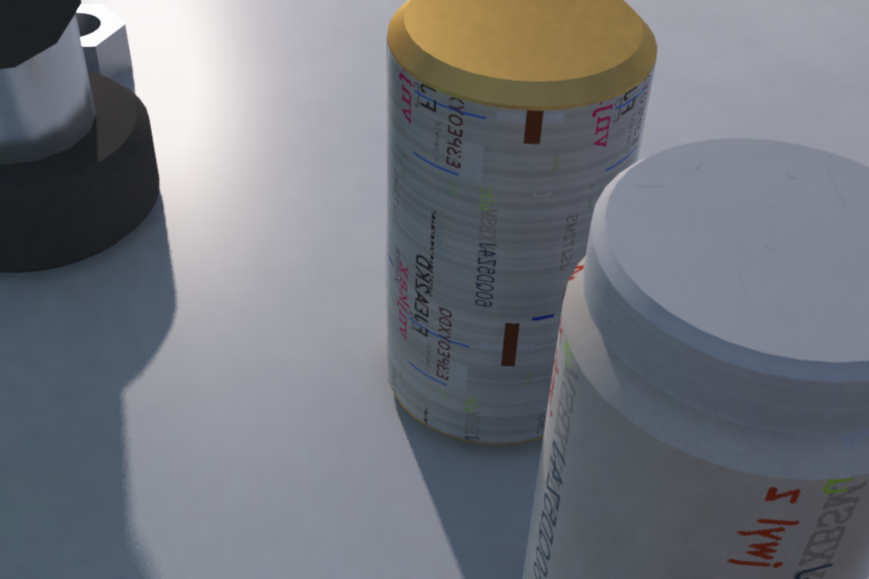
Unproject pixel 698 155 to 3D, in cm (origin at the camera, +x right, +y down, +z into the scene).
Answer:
(4.6, -2.4, 18.9)

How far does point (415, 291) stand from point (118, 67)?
244 mm

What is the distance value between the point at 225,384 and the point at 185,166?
0.400ft

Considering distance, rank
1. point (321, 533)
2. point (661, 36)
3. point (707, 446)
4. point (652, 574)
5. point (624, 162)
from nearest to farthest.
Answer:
point (707, 446), point (652, 574), point (624, 162), point (321, 533), point (661, 36)

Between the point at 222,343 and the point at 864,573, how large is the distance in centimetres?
21.7

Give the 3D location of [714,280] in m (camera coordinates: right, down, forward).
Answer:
(0.042, -0.001, 0.164)

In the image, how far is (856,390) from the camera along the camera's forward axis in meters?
0.152

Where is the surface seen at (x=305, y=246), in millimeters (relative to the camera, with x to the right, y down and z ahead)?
(-46, -15, 388)

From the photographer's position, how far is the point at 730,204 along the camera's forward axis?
178mm

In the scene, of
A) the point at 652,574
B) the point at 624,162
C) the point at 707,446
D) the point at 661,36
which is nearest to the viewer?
the point at 707,446

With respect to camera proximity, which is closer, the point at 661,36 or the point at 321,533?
the point at 321,533

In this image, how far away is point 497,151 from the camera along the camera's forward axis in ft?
0.815

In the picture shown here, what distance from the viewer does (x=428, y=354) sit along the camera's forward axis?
300 millimetres

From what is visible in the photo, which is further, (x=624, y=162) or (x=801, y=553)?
(x=624, y=162)

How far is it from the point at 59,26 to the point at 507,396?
0.173 meters

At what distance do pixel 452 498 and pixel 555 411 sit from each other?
118mm

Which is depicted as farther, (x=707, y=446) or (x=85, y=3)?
(x=85, y=3)

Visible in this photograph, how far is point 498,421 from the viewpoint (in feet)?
1.009

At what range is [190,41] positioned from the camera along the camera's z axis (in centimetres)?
49.9

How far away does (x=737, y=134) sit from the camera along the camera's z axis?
0.453m

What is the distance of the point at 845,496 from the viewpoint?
164 mm

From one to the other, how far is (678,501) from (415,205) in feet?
0.405

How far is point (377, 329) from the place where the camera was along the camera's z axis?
0.356m
